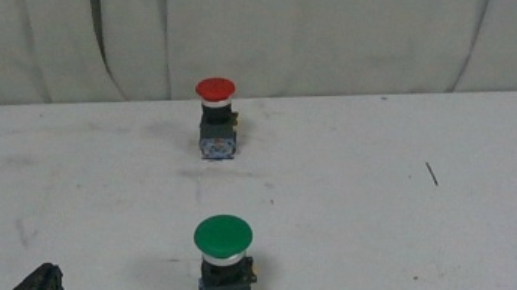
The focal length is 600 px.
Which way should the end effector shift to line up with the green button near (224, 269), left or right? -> left
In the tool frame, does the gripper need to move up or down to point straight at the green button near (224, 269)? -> down
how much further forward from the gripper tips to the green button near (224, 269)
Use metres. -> roughly 0.218 metres
